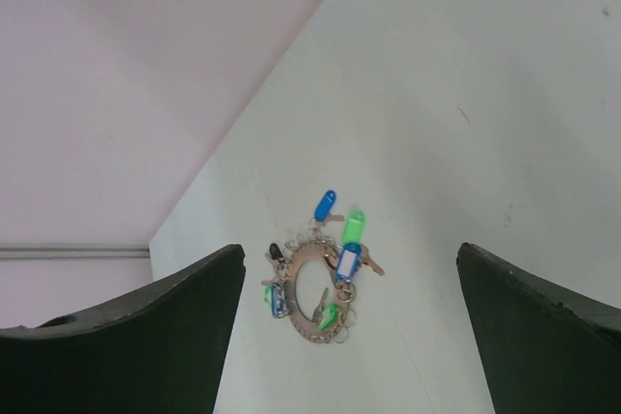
<question>Tell me: right or left, which direction moves the gripper toward the bare metal key at (366, 259)?</question>
<answer>right</answer>
<question>Hey, the place where the green key at (355, 222) is: how would the bare metal key at (366, 259) have to move to get there, in the camera's left/right, up/down and forward/back? Report lengths in metres.</question>
<answer>0.013 to the left, 0.045 up, 0.008 forward</answer>
